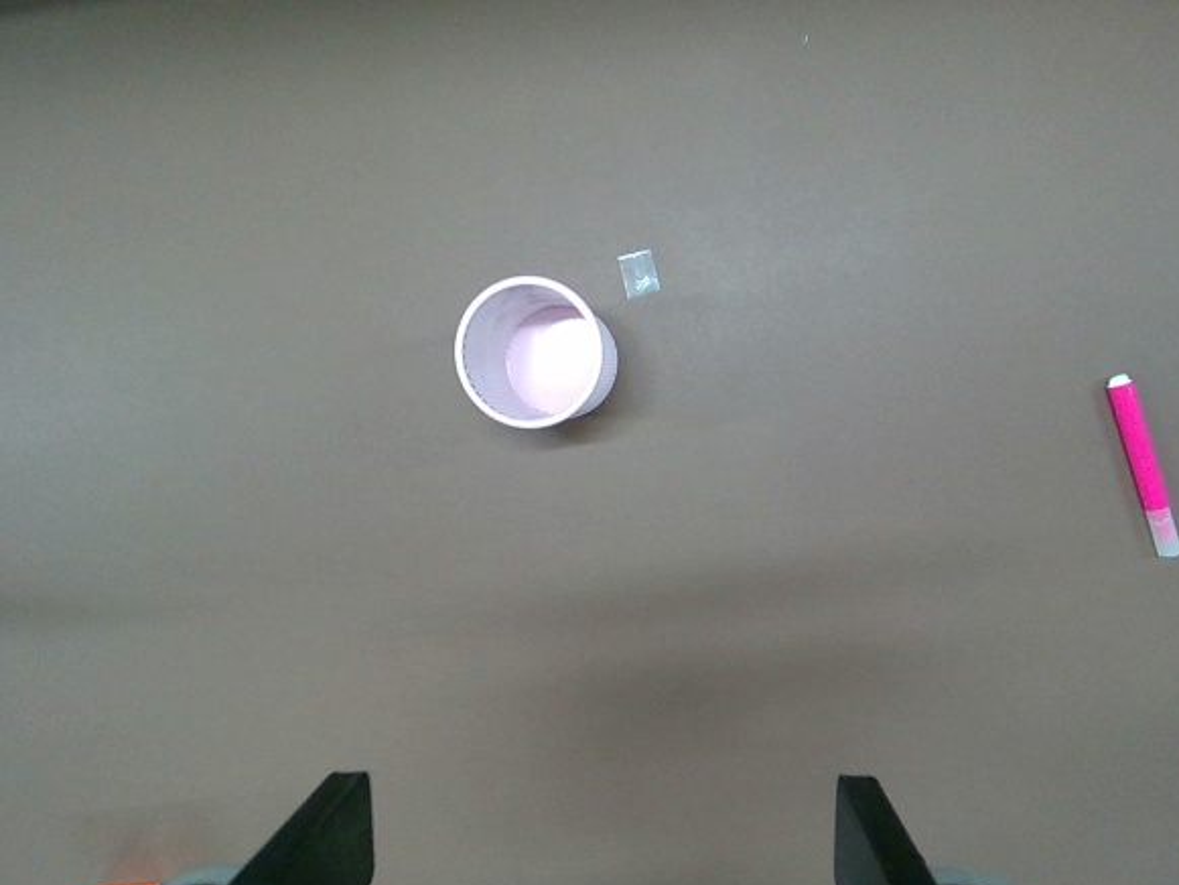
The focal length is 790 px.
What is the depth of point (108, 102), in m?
0.55
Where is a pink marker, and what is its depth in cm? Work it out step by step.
Pixel: (1125, 400)
Endpoints: (1117, 375), (1172, 556)
Size in pixels = √((1172 - 1117)² + (556 - 375)²) = 189 px
Real size ≈ 13.4 cm
Depth = focal length × real size / size in pixels = 790 × 13.4 / 189 = 56.0 cm
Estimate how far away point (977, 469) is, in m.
0.55
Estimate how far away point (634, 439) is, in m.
0.56
